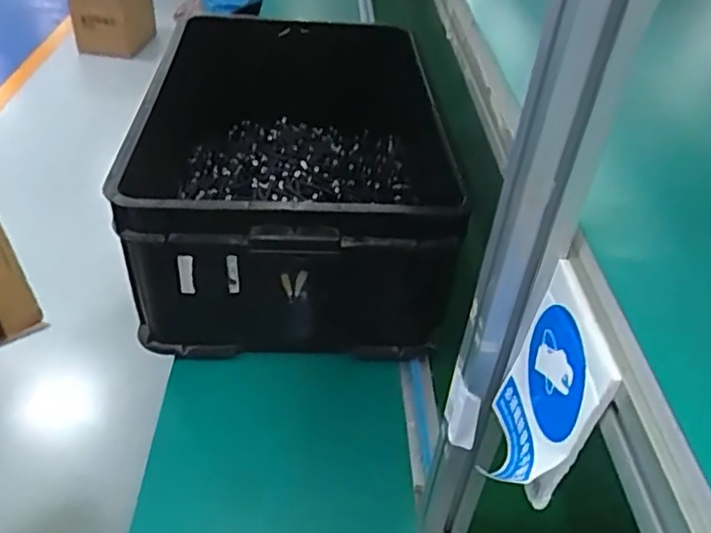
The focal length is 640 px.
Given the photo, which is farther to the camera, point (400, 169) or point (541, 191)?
point (400, 169)

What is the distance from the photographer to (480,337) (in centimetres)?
46.0

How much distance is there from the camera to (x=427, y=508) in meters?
0.628

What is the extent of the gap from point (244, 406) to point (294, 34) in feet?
2.644

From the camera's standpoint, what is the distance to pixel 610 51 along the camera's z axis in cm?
31.1

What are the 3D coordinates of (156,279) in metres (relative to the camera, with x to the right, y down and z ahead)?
(-0.250, 0.017, 0.799)

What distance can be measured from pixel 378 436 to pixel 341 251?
0.249m

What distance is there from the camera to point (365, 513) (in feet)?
2.588

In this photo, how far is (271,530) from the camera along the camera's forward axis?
2.581 feet

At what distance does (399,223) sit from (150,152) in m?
0.668

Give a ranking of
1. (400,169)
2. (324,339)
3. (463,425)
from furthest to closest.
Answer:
(400,169)
(324,339)
(463,425)

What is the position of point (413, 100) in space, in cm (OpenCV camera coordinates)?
(11.2, -32.1, 123.1)

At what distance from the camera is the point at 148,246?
75.1cm

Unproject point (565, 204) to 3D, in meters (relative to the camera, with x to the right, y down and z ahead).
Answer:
(0.125, -0.037, 0.377)

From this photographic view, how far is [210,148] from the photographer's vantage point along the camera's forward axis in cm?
125.5

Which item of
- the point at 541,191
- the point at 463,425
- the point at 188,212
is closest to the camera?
the point at 541,191

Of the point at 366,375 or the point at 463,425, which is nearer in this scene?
the point at 463,425

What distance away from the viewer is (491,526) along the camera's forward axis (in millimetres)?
724

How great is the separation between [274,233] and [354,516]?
1.197 feet

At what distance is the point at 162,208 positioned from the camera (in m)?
0.699

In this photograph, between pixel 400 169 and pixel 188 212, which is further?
pixel 400 169

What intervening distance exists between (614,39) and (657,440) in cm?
19.4

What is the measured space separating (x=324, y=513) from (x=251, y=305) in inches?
10.89
